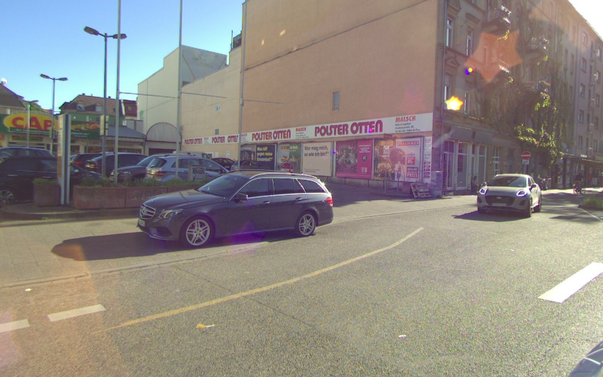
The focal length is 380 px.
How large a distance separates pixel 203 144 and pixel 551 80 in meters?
39.5

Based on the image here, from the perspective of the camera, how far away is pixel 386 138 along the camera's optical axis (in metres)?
20.5

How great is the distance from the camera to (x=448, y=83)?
22.9m

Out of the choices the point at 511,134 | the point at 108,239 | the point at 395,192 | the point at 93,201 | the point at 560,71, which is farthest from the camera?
the point at 560,71

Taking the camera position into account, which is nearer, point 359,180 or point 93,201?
point 93,201

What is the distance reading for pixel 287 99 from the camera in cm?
3327

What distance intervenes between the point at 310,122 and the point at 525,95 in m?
17.3

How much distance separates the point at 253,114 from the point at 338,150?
547 inches

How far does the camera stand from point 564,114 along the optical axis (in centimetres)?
3736

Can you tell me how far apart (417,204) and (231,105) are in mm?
30877

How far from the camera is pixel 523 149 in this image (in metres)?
30.8

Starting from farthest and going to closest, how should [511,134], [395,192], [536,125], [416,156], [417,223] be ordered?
[536,125]
[511,134]
[416,156]
[395,192]
[417,223]

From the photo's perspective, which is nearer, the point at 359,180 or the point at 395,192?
the point at 395,192

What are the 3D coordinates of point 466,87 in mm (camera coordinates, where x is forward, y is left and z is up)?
(23517, -10284, 6072)

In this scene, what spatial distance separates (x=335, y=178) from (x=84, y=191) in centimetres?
2020

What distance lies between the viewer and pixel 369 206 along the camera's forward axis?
15.2 metres

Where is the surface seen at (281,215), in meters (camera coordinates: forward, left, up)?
(8.84, 0.47, -0.59)

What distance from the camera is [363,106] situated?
2573 cm

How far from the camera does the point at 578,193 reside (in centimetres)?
2886

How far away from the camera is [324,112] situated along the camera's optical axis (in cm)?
2901

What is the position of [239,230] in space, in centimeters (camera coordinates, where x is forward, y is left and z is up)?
(810, 134, -87)

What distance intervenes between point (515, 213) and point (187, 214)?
40.8ft

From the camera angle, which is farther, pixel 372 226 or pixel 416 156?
pixel 416 156
